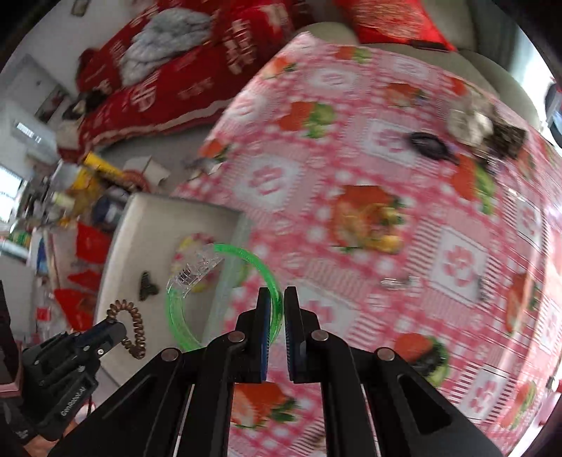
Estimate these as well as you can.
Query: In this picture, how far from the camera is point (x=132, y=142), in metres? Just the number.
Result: 1.413
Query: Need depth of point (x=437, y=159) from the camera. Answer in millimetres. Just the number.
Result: 206
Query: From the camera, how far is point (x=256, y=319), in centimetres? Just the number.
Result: 8.9
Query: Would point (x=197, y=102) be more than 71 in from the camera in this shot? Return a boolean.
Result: false
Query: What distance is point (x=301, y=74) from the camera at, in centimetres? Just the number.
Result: 32.1
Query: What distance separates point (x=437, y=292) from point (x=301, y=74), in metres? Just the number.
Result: 0.415
